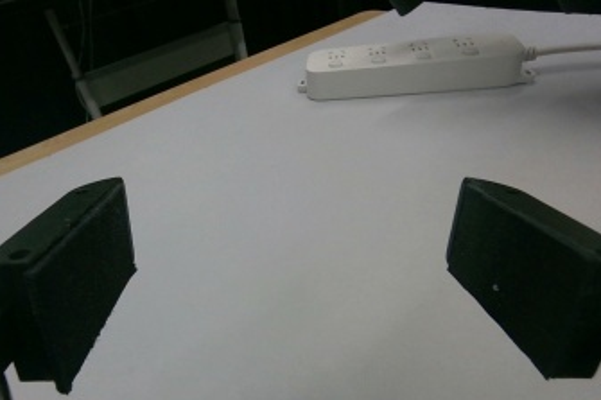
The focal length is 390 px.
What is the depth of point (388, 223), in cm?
25.2
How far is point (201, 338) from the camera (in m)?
0.21
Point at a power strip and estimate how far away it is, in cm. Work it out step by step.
Position in the image: (474, 61)
Endpoints: (308, 75), (524, 58)
Span in pixels = √((524 − 308)² + (75 − 58)²) = 217 px
Actual span ≈ 19.7 cm
Distance = focal length × actual span / span in pixels = 390 × 19.7 / 217 = 35.4 cm
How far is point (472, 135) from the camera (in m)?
0.31
